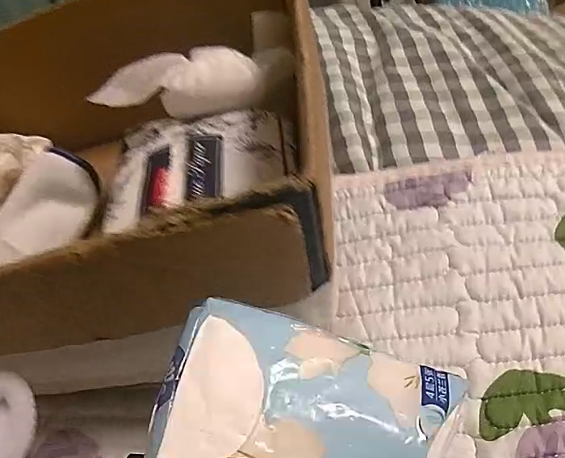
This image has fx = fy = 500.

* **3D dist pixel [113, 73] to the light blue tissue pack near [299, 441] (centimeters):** 25.4
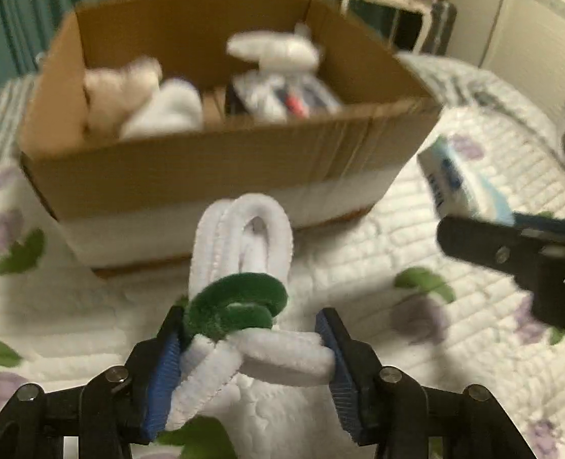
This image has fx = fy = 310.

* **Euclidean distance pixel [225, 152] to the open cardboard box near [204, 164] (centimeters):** 0.9
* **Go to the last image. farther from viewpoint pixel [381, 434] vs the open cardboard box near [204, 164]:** open cardboard box near [204, 164]
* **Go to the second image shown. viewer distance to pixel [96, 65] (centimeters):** 19.7
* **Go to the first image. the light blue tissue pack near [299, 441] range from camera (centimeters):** 9.6
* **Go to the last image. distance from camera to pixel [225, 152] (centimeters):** 10.5
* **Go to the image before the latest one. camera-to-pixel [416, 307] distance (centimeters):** 21.1
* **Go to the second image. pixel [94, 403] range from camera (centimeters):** 5.6
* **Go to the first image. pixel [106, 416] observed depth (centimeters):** 20.5
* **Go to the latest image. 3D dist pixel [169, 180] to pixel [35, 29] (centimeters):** 214.1
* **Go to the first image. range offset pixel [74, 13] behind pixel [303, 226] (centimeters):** 11.5
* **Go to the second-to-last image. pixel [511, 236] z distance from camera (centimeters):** 22.2
